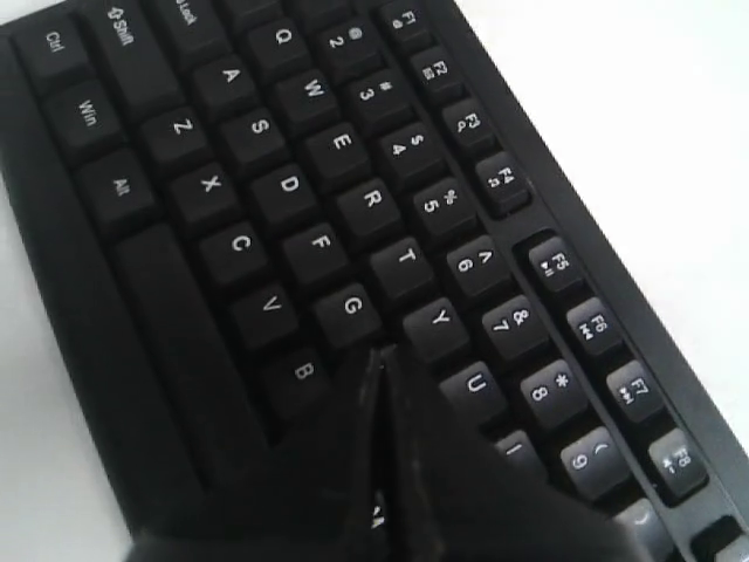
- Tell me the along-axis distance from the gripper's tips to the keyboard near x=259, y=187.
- 2.1 in
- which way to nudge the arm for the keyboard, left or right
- left
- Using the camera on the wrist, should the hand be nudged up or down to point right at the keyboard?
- up
